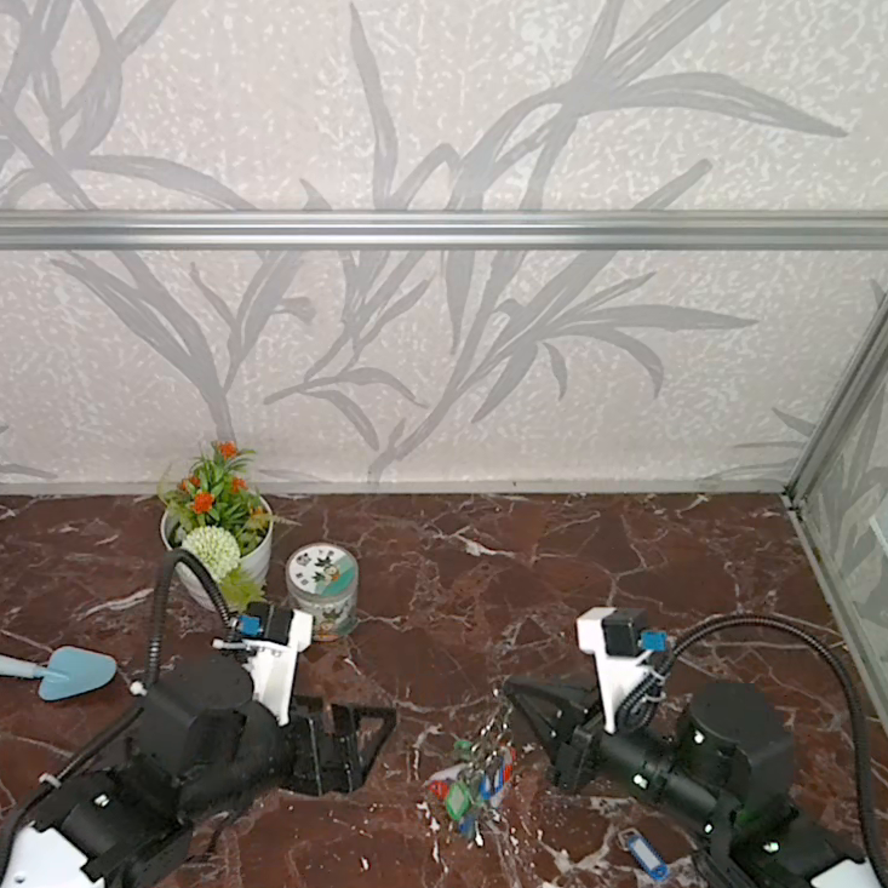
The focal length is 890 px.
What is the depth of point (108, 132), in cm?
91.3
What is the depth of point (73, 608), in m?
1.119
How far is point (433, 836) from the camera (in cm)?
92.4
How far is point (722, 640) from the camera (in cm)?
108.2
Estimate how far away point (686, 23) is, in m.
0.842
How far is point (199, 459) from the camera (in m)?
1.044
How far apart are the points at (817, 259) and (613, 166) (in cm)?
28.0
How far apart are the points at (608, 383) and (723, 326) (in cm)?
15.0
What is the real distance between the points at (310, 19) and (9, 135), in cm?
32.8
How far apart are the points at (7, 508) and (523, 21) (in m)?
0.857
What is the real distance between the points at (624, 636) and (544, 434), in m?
0.610
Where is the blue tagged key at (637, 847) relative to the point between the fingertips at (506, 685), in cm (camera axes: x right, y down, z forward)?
15.8, 18.3, 13.2
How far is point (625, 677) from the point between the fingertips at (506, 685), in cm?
12.1
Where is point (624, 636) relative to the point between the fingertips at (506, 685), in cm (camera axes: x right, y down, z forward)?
6.7, -5.1, -11.3
